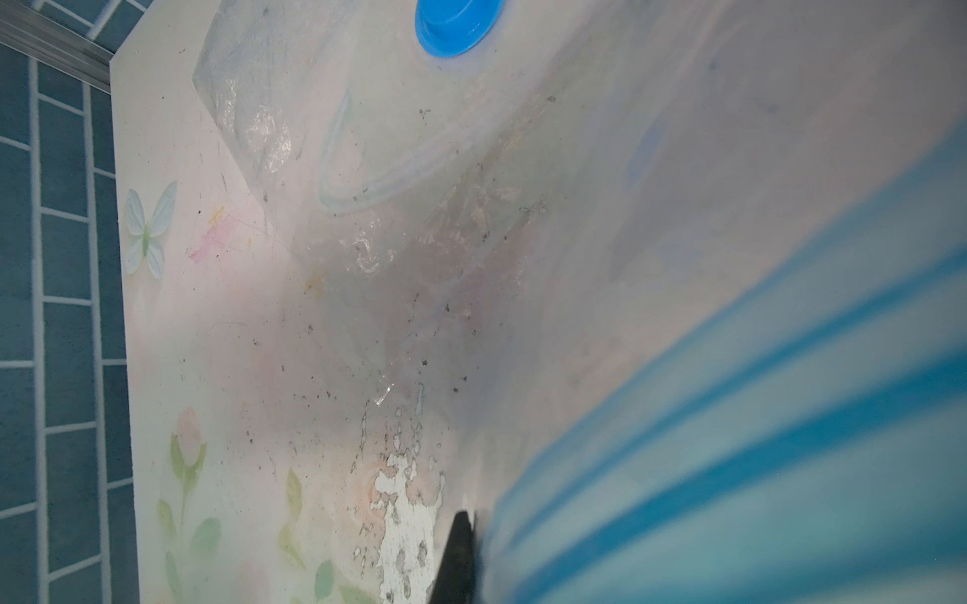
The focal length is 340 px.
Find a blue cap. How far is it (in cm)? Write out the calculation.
Position in the image: (455, 23)
Opposite edges: (415, 28), (490, 28)
Size in the image = 490 − 415 = 75 px
True size ≈ 4.0 cm
Distance = focal length × true size / size in the image = 340 × 4.0 / 75 = 18.1 cm
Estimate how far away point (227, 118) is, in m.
0.271
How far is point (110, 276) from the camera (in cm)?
38.1
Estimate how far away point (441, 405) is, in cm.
17.6
